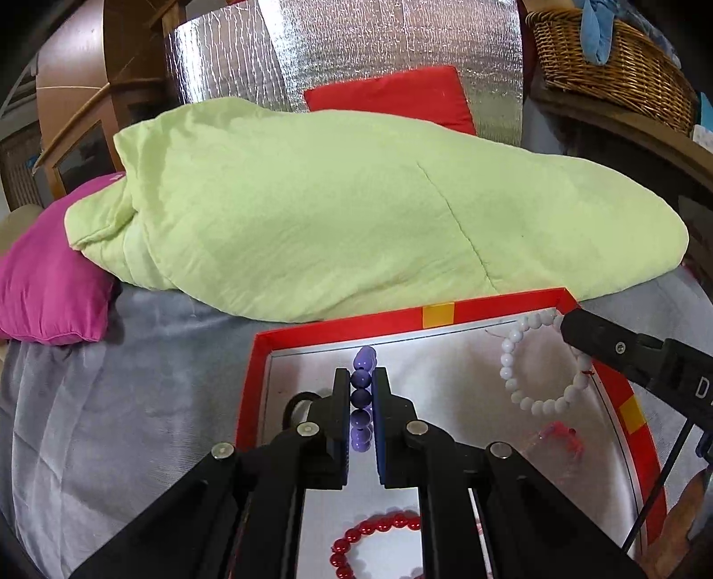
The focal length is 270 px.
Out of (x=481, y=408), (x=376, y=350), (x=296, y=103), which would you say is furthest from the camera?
(x=296, y=103)

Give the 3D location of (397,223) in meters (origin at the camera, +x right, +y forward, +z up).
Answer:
(0.031, 0.194, 0.060)

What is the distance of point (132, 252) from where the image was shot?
19.8 centimetres

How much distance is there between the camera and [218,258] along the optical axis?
189 mm

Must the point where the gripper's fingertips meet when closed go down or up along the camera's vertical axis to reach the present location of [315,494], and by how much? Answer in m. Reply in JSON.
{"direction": "down", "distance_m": 0.080}

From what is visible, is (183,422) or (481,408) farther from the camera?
(183,422)

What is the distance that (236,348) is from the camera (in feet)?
0.776

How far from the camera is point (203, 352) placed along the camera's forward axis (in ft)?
0.783

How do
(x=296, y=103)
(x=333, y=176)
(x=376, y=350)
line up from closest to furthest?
1. (x=333, y=176)
2. (x=376, y=350)
3. (x=296, y=103)

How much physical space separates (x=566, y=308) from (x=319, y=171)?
0.757 feet

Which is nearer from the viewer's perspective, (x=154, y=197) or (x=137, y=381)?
(x=154, y=197)

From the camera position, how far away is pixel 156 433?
0.174 metres

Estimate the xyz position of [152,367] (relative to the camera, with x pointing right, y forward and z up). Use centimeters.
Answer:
(-22.3, 23.3, -6.8)

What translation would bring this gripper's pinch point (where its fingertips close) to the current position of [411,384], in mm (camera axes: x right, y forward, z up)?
(39, 51, -19)

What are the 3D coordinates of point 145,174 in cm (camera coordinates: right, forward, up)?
(-19.6, 17.7, 12.3)

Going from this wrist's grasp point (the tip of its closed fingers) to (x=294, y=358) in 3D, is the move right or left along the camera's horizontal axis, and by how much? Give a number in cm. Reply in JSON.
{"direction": "left", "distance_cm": 4.8}

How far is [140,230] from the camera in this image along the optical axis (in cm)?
18.7

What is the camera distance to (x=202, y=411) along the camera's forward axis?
0.621 feet

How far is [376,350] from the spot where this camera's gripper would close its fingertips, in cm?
7.6

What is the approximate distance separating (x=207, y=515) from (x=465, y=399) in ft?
0.542

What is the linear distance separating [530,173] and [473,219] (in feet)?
0.294

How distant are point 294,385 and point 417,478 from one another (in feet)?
0.466

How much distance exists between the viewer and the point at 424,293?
22.0 cm

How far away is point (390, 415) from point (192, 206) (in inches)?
7.88

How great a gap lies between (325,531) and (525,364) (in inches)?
7.02

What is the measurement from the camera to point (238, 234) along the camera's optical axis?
0.604ft
